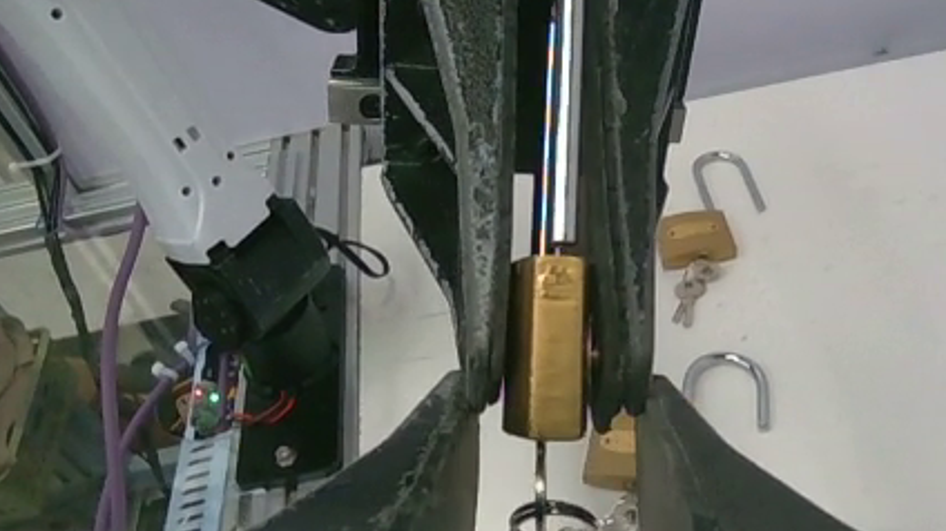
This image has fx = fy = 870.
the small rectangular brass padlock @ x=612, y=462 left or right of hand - right
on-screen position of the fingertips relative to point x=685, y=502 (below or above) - above
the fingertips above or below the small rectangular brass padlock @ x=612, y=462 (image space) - above
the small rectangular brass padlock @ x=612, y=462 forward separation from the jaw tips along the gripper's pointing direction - 17.2 centimetres
